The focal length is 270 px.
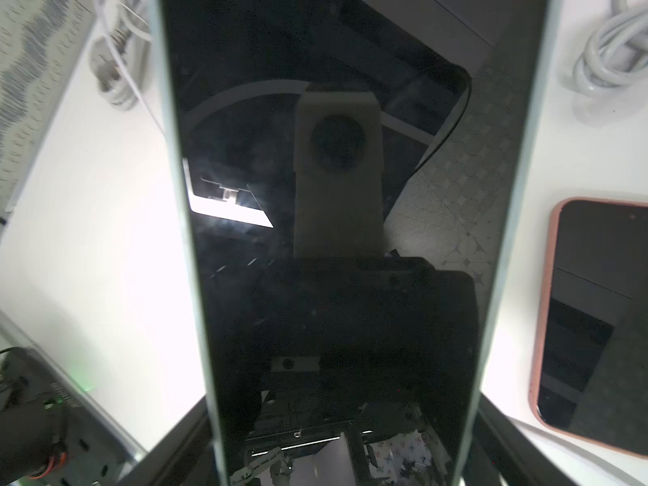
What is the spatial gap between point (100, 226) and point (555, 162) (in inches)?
18.19

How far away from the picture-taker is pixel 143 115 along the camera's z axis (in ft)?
1.094

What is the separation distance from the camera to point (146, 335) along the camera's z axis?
297mm

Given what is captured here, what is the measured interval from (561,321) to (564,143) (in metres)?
0.126

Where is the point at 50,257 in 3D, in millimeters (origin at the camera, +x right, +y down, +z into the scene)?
(-335, 17, 354)

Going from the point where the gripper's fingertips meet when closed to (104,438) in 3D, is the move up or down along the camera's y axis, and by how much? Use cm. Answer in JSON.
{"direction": "down", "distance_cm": 13.6}

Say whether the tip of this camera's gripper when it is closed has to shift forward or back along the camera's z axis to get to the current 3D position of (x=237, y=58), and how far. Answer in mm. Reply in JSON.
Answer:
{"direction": "back", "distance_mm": 44}

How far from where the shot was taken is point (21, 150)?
44.5cm

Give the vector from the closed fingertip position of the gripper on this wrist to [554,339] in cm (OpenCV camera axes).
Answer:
(15.1, 1.3, 8.2)

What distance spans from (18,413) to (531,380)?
464 mm

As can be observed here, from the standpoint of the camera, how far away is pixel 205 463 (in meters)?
0.067

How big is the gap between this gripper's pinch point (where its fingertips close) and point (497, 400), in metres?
0.166

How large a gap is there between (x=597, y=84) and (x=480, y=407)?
0.240 meters

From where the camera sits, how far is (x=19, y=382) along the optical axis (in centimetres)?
32.8

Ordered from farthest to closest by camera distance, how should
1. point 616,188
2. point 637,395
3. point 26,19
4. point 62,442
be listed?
point 26,19 > point 62,442 > point 616,188 > point 637,395

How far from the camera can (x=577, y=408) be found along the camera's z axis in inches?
6.71

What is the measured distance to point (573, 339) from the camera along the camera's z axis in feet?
0.573

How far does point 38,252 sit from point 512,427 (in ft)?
1.642

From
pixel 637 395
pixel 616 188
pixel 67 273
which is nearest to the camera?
pixel 637 395

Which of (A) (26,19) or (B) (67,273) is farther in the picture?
(A) (26,19)

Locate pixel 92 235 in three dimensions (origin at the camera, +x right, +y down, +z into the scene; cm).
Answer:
(-27.1, -0.9, 33.7)

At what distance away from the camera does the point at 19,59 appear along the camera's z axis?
402 mm

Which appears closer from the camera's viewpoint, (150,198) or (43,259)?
(150,198)

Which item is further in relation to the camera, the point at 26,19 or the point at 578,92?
the point at 26,19

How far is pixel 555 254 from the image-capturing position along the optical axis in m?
0.183

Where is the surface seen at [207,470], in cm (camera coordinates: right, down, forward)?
(-2.8, 5.1, 6.8)

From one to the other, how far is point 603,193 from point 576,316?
8.8 centimetres
